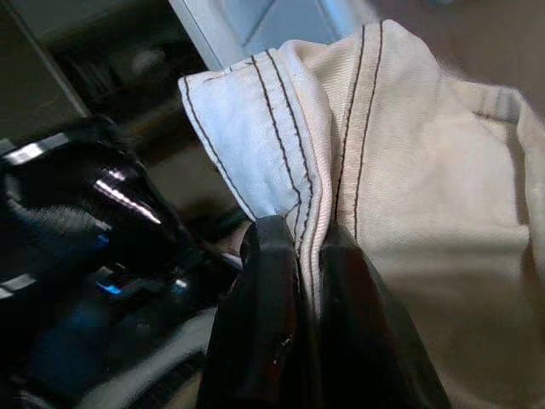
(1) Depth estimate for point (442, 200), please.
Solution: 3.9 in
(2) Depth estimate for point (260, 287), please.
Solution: 2.5 in
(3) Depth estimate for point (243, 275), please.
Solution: 2.7 in
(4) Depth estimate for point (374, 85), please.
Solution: 4.4 in
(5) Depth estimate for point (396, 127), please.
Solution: 4.4 in
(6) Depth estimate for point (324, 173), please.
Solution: 3.5 in
